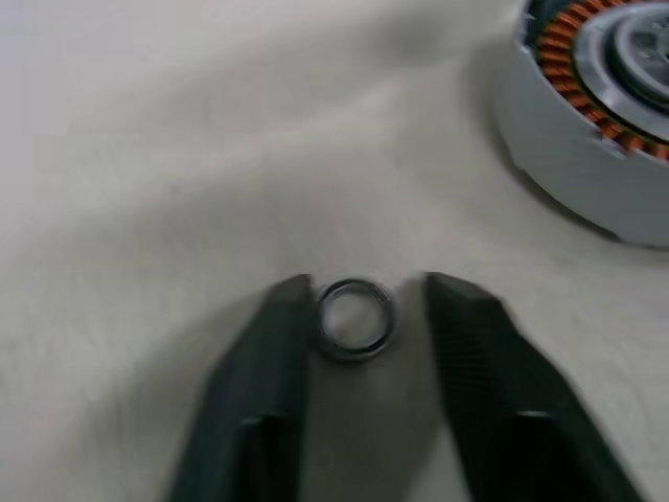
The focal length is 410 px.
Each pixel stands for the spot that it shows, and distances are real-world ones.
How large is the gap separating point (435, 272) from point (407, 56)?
0.279 ft

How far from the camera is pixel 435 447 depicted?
0.086 metres

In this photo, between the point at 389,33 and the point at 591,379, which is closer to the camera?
the point at 591,379

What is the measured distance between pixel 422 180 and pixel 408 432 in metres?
0.068

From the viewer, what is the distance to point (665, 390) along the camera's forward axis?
8.9cm

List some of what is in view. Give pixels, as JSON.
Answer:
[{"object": "tiny metal ring", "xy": [355, 317]}]

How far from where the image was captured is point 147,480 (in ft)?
0.282

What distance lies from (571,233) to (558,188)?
0.013 meters

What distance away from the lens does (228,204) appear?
0.387 feet

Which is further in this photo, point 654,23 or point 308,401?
point 654,23

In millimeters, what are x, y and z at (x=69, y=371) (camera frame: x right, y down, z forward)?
(-64, 29, 97)

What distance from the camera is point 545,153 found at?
0.342ft

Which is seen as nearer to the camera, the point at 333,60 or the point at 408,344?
the point at 408,344

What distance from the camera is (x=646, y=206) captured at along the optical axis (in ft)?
0.304

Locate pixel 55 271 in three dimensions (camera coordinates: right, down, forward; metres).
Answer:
(-0.076, 0.005, 0.110)

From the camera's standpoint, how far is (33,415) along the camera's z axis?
93 mm

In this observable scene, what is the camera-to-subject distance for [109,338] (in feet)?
0.331
